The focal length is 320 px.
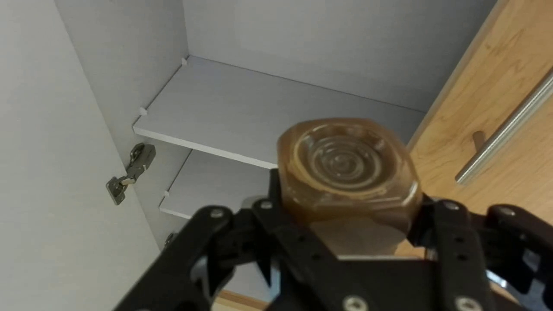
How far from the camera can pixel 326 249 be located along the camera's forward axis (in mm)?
91

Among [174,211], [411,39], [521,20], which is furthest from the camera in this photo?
[174,211]

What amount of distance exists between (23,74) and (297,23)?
0.413 m

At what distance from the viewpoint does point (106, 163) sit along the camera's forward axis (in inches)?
18.88

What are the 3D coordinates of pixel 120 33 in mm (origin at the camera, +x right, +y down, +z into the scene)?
(-221, -172, 444)

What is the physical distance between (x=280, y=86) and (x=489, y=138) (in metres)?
0.430

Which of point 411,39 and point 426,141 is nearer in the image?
point 426,141

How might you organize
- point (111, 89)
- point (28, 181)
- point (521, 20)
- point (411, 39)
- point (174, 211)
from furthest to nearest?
point (174, 211), point (411, 39), point (111, 89), point (28, 181), point (521, 20)

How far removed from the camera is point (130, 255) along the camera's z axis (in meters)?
0.647

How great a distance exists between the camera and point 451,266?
8.2 cm

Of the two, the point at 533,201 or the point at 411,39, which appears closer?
the point at 533,201

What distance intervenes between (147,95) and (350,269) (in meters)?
0.546

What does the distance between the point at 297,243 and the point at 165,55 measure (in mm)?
573

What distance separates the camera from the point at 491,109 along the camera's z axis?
268 mm

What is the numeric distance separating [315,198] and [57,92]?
1.191 feet

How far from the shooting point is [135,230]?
2.097ft

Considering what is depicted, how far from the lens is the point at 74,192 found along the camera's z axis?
0.430 m

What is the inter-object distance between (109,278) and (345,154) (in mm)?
616

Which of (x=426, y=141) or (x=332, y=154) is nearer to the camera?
(x=332, y=154)

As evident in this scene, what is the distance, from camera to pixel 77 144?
0.409 m

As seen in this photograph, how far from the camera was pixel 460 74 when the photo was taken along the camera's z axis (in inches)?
10.18

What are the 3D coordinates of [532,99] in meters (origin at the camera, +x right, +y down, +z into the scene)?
(0.192, -0.042, 0.239)

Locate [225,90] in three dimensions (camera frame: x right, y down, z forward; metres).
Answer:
(-0.103, -0.127, 0.613)
